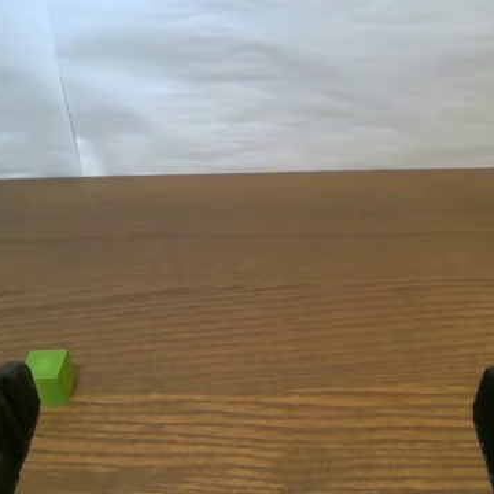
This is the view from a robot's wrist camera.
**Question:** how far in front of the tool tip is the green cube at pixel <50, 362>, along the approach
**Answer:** Close to 0.156 meters.

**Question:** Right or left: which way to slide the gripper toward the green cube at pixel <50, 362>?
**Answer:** Confirmed: left.

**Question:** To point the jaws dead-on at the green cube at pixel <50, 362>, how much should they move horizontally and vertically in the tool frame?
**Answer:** You'd move 0.141 meters left and 0.137 meters down.

